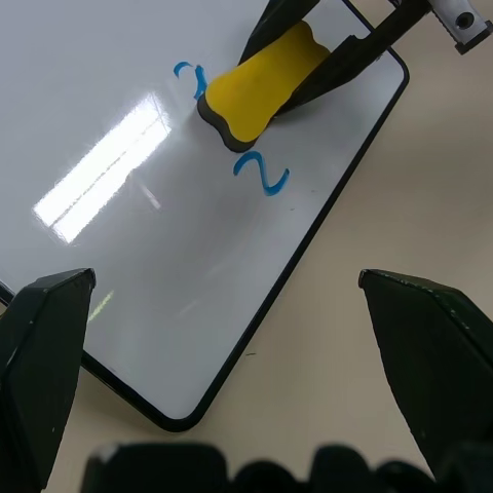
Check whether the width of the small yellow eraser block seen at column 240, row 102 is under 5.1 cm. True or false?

true

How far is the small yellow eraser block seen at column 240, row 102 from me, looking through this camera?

about 18.9 cm

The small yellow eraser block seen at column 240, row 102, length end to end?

about 6.9 cm

